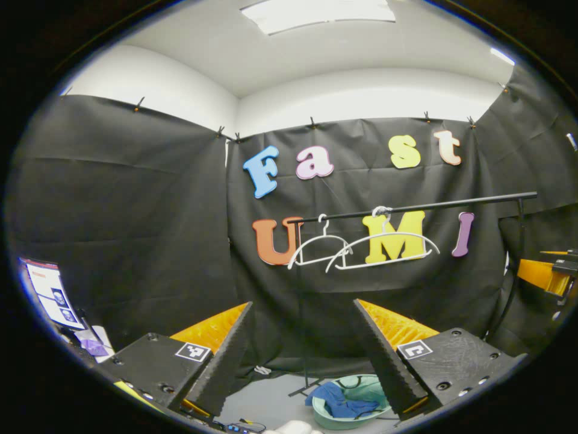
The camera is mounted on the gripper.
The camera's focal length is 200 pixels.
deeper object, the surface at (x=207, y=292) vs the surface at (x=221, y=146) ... The surface at (x=221, y=146).
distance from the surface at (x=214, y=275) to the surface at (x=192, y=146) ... 83.6 cm.
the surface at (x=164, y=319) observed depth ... 63.4 cm.
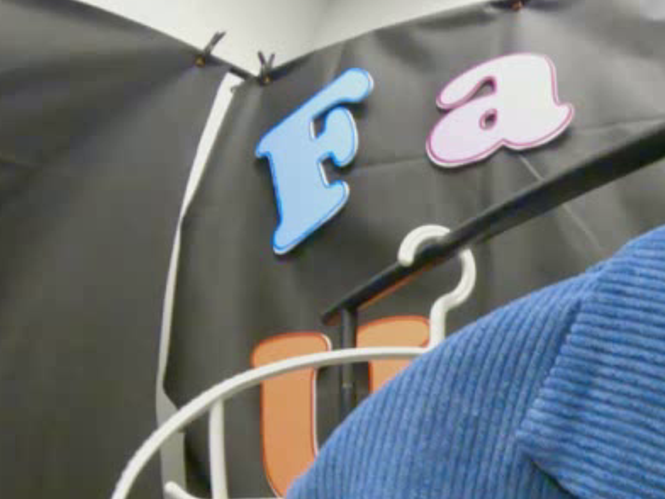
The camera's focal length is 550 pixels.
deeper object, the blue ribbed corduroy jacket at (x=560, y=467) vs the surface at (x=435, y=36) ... The surface at (x=435, y=36).
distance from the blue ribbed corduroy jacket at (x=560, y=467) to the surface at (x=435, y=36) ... 94.4 cm.
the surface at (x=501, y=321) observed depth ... 14.6 cm.
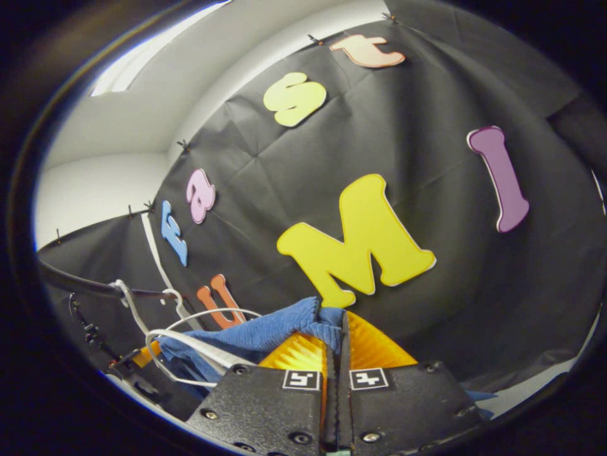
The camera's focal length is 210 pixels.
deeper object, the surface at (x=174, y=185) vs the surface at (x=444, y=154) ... The surface at (x=174, y=185).
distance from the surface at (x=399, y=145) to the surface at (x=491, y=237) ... 34.3 cm.
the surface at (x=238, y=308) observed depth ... 72.3 cm.
